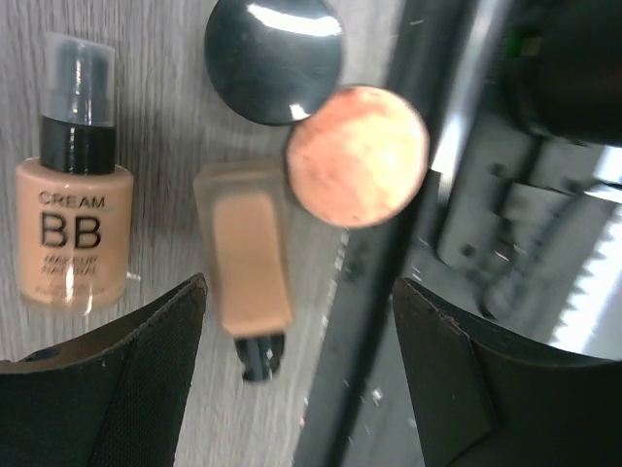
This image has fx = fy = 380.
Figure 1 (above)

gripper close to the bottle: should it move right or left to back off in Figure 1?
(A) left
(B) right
B
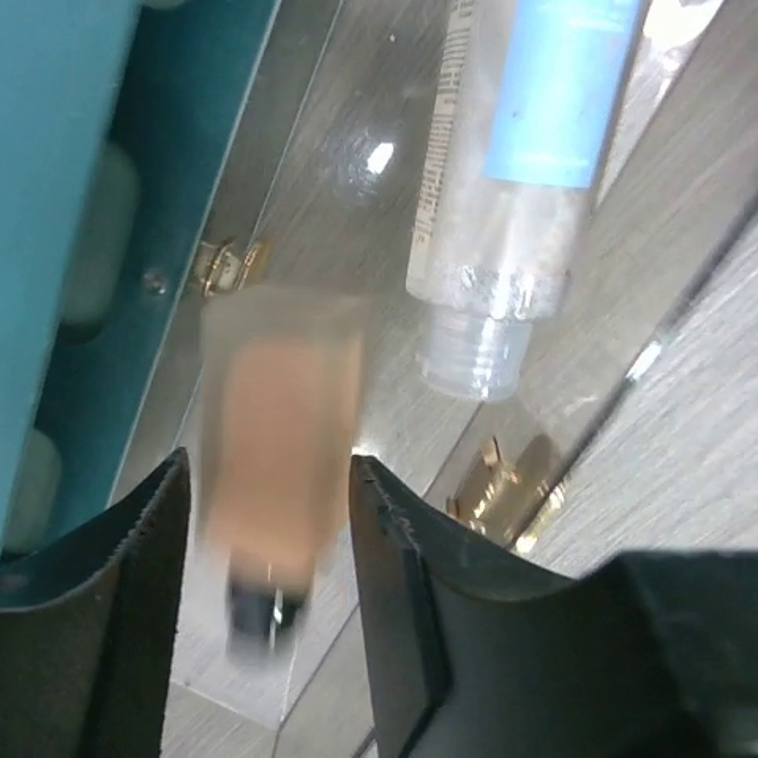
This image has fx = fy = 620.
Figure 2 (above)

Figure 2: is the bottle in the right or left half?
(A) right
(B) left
A
